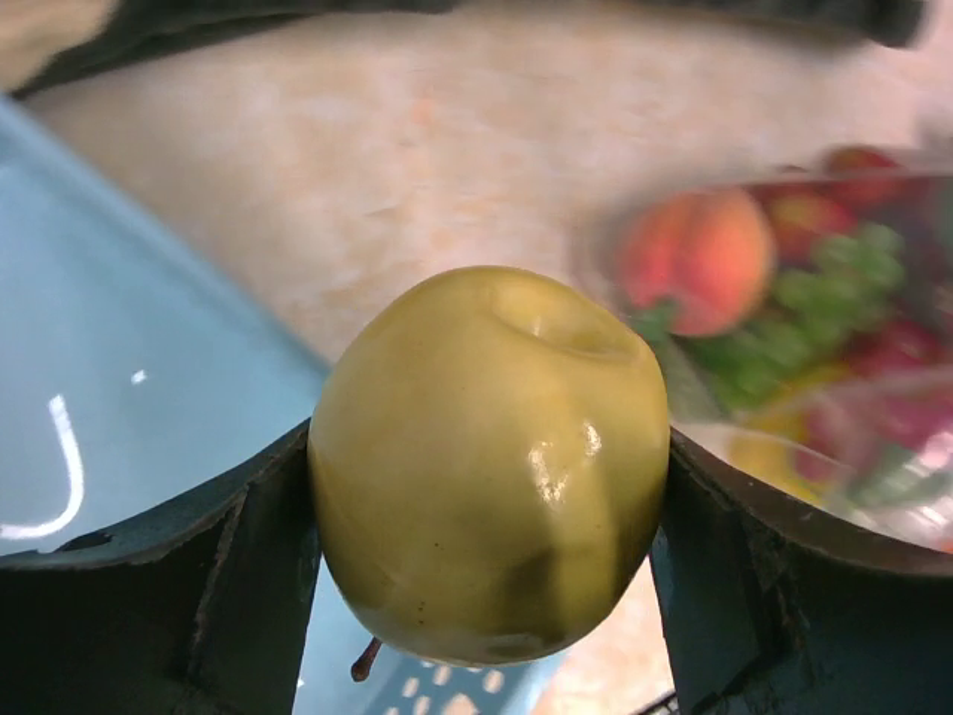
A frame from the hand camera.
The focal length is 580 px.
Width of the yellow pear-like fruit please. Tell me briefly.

About 66 mm.

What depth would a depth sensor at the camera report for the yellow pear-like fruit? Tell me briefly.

Somewhere near 89 mm.

